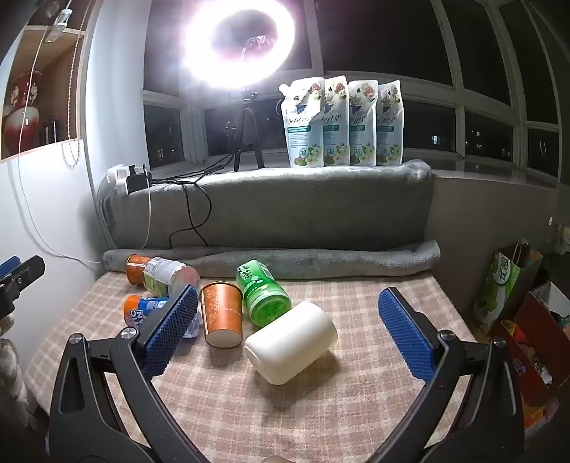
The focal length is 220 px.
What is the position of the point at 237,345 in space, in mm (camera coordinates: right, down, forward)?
(-71, 173, 278)

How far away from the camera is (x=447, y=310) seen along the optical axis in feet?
0.886

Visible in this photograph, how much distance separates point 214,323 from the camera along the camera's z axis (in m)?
0.255

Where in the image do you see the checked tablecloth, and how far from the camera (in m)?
(321, 410), 0.175 m

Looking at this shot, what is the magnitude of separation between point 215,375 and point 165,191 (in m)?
0.386

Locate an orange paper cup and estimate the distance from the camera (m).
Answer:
(221, 317), 0.263 m

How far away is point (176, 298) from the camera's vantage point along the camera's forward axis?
0.295ft

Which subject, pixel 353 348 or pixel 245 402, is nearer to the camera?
pixel 245 402

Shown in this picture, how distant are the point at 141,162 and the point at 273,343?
2.631ft

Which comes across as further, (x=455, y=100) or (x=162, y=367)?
(x=455, y=100)

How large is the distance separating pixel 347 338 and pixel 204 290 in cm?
22.2

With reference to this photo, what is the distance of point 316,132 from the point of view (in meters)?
0.464

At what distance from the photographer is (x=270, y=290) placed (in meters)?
0.298

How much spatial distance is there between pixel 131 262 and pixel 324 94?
1.854ft

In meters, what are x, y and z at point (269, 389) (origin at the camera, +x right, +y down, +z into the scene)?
(-0.020, 0.195, 0.207)

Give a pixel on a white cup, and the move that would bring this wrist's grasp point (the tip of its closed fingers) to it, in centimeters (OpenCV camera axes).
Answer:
(292, 342), offset (0.5, 8.9, 8.3)

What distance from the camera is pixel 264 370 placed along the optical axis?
0.650ft

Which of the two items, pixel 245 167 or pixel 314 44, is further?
pixel 314 44

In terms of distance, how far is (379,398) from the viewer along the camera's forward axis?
17.5cm

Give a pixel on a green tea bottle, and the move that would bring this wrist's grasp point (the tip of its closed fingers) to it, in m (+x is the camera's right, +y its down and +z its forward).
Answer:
[264, 297], offset (-0.032, 0.062, 0.159)

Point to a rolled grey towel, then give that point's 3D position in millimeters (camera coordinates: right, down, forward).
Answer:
(303, 260), at (32, 66, 410)

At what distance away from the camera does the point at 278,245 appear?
45.0 cm
